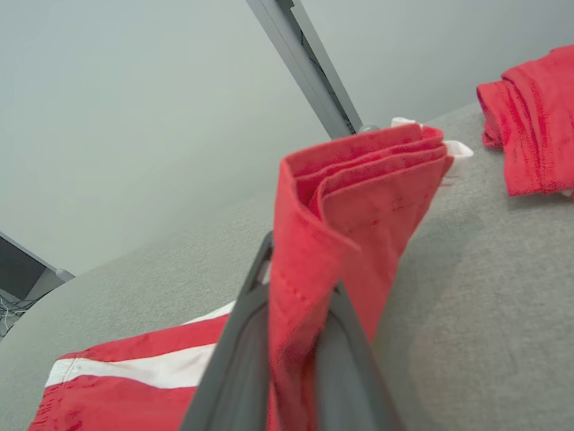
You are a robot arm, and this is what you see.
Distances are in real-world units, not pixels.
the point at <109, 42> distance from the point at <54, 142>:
29.1 centimetres
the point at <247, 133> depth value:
66.3 centimetres
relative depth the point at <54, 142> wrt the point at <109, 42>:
16.2 centimetres
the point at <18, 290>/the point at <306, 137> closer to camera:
The point at <306, 137>
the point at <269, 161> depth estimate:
69.9 centimetres
